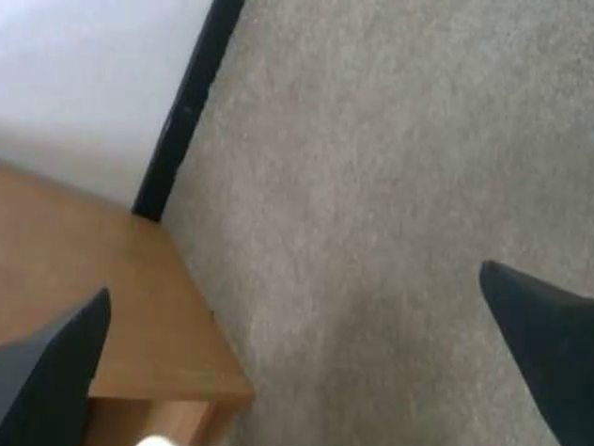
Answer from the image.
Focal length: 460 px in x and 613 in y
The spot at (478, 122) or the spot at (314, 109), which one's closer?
the spot at (478, 122)
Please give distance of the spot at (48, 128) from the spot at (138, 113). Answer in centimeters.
13.5 cm
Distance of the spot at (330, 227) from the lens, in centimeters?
57.5 cm
